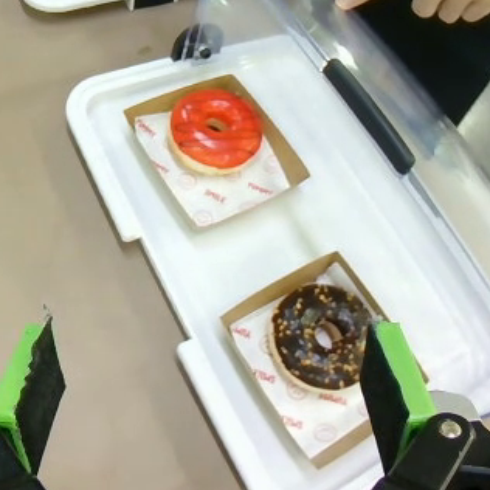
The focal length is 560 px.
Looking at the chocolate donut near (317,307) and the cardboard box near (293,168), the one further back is the cardboard box.
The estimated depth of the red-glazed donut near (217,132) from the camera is 52.6cm.
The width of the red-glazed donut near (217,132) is 8.7cm.
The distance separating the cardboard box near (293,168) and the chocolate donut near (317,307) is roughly 14.5cm.
